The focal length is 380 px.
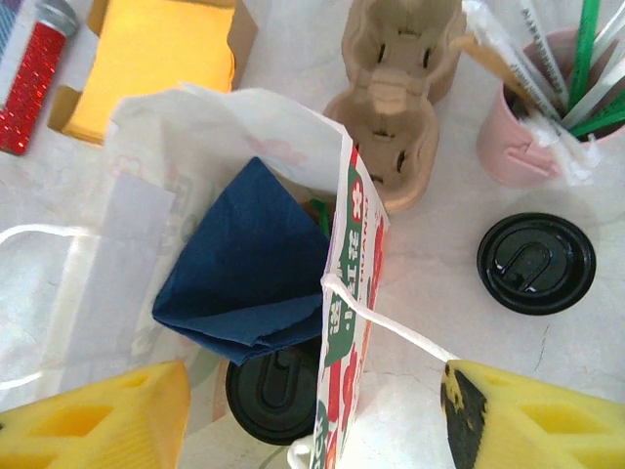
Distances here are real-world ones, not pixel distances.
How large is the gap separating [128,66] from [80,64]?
0.12 meters

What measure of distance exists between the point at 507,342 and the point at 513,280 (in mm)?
63

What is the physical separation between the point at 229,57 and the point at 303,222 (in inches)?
10.51

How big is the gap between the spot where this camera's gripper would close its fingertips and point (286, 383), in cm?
20.8

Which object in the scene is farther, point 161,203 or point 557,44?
point 557,44

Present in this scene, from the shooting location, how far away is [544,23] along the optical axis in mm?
404

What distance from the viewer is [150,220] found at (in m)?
0.22

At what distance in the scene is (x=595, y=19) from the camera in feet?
0.90

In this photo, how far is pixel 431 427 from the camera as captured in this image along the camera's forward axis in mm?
370

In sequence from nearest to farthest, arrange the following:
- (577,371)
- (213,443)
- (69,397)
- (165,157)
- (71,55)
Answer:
(69,397)
(165,157)
(213,443)
(577,371)
(71,55)

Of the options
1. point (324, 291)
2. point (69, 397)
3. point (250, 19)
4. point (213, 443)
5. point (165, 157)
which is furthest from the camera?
point (250, 19)

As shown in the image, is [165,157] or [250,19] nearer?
[165,157]

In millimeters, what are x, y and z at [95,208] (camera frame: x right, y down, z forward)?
(-104, -13, 187)

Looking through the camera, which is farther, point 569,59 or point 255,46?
point 255,46

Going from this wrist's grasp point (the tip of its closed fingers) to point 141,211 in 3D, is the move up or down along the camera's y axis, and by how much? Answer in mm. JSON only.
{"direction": "up", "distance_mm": 48}

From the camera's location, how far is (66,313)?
0.18m

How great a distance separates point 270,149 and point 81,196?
40.6 centimetres

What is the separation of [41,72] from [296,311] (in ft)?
1.82

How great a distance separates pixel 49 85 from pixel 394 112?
1.682 ft

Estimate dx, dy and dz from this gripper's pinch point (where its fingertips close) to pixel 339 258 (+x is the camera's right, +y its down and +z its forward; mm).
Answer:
(12, -25, 78)

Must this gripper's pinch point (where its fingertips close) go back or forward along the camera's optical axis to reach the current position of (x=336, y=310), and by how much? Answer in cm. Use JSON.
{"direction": "forward", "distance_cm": 8.0}

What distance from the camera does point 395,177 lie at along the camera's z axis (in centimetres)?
37.1

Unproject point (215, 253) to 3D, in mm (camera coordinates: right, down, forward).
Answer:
(-61, 12, 254)

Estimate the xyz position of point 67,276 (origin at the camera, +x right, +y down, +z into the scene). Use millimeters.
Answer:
(-116, 19, 184)

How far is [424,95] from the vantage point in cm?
33.9

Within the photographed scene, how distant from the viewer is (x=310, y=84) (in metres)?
0.46

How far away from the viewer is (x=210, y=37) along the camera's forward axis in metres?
0.47
